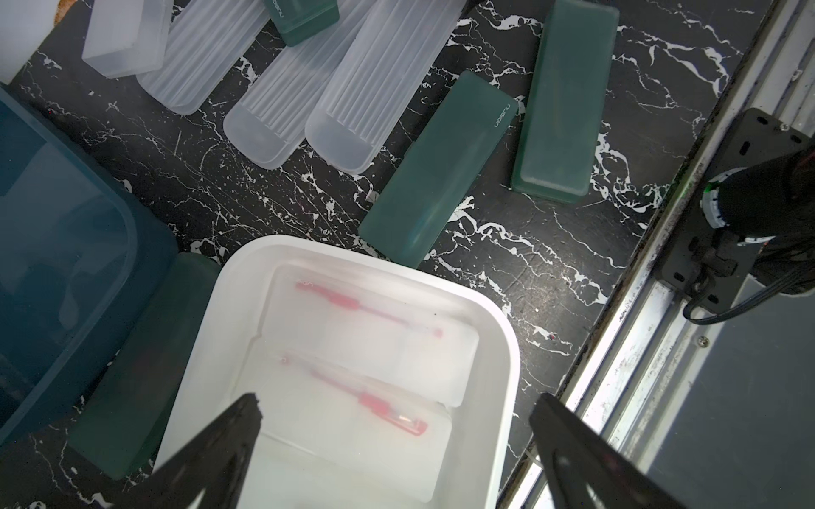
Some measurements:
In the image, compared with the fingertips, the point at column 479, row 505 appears lower.
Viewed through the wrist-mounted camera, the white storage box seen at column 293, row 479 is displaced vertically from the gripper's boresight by 206 mm down.
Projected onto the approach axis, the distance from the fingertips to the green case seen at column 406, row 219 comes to 197 mm.
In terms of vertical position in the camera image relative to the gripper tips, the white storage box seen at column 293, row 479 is further down.
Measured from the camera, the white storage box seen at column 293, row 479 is 260 mm away.
